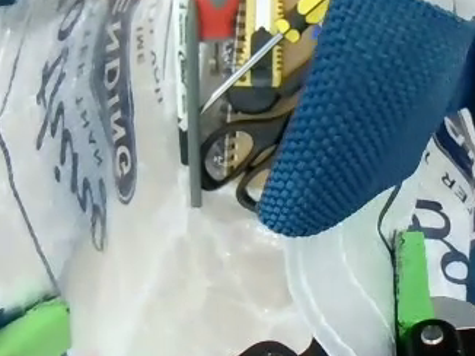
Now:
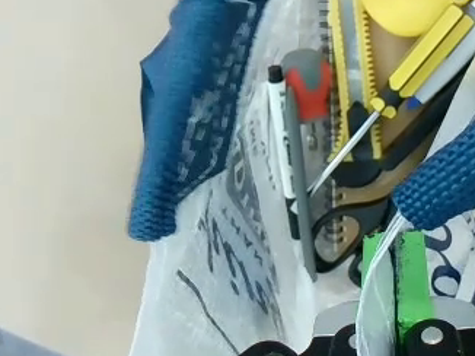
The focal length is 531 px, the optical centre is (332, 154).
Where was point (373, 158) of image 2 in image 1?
[272, 85]
